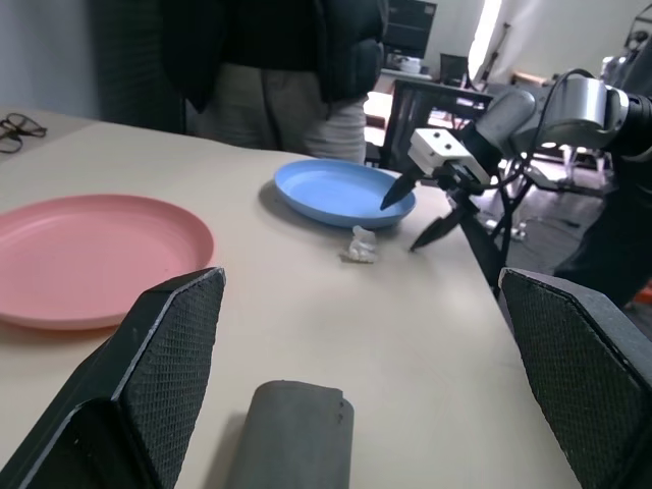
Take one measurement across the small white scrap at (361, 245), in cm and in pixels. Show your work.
Real size ≈ 3.1 cm
Edge pixels: (351, 241), (376, 253)
Size in the image = √((376 - 351)² + (253 - 241)²) = 28 px
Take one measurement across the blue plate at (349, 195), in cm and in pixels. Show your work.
Real size ≈ 18.2 cm
Edge pixels: (275, 179), (412, 209)
Size in the image = √((412 - 275)² + (209 - 179)²) = 140 px
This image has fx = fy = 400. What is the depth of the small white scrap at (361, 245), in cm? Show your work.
Depth = focal length × real size / size in the image = 400 × 3.1 / 28 = 44.3 cm
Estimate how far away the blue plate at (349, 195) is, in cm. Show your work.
Depth = focal length × real size / size in the image = 400 × 18.2 / 140 = 52.0 cm
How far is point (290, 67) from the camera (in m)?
0.798
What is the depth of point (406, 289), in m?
0.397
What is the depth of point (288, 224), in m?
0.469
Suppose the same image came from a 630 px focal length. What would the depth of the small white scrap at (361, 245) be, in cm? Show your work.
Depth = focal length × real size / size in the image = 630 × 3.1 / 28 = 69.8 cm
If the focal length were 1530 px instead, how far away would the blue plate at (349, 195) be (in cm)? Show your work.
Depth = focal length × real size / size in the image = 1530 × 18.2 / 140 = 198.9 cm
